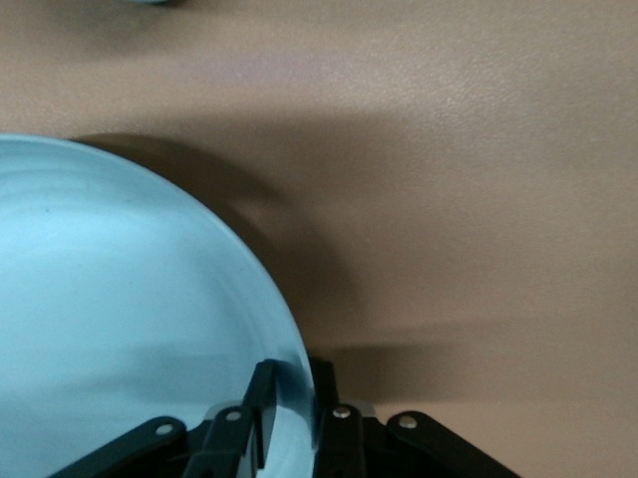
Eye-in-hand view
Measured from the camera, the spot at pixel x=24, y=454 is 16.8 cm away.
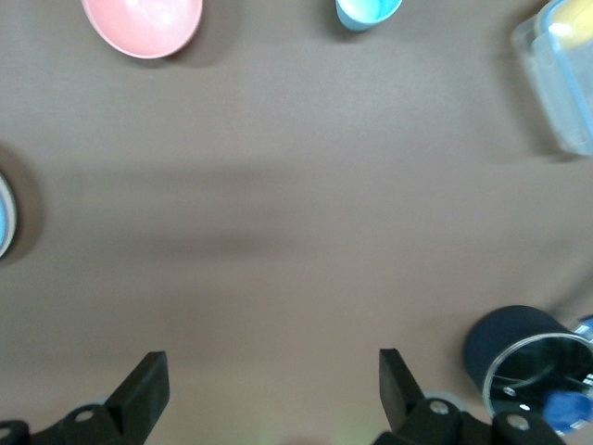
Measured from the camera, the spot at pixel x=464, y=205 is 51.3 cm away.
